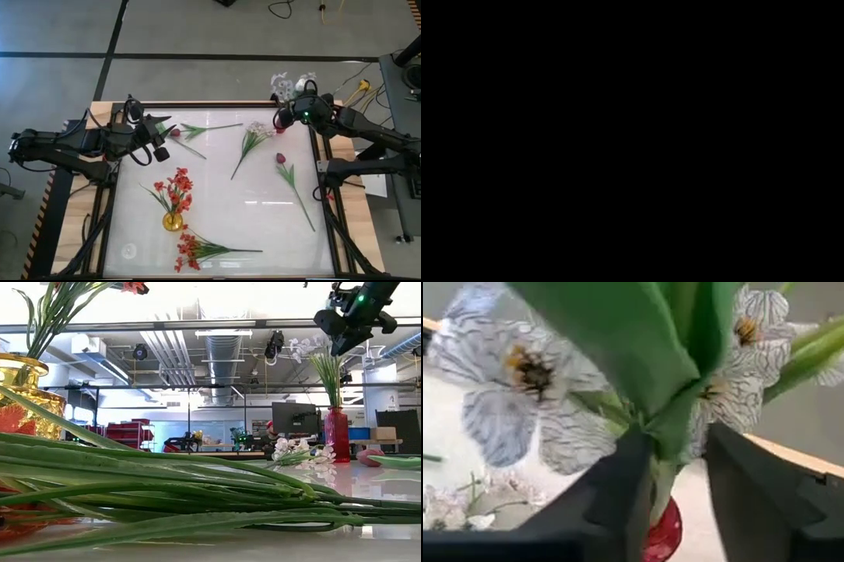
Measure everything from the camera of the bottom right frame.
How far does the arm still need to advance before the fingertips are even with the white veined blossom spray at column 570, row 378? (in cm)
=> 1.0
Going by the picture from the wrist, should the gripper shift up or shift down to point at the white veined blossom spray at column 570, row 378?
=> up
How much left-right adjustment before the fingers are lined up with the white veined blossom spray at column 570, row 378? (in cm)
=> 3.2 to the left
